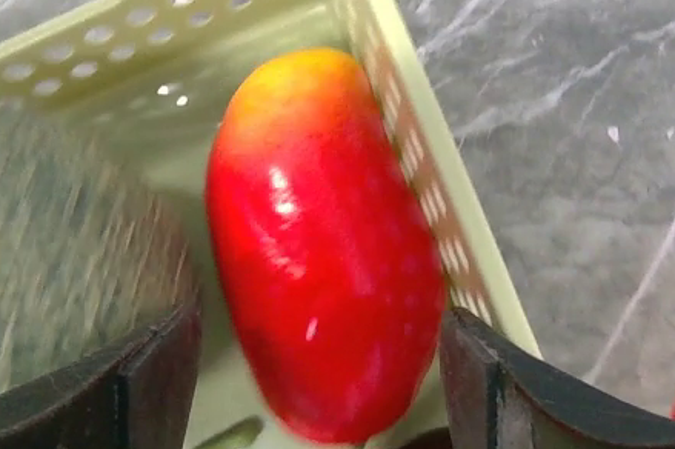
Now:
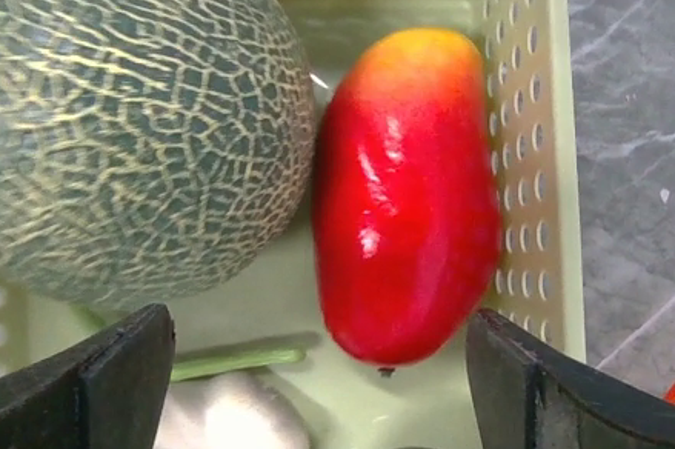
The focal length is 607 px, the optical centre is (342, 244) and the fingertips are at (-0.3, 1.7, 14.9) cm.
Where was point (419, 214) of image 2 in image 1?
[332, 265]
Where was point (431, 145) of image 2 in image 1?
[323, 182]
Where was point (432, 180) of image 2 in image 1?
[335, 221]
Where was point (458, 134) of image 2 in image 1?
[351, 158]
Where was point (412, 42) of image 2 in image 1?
[273, 73]
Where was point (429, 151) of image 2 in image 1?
[323, 189]
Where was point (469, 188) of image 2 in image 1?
[381, 213]
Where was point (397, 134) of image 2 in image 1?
[282, 182]
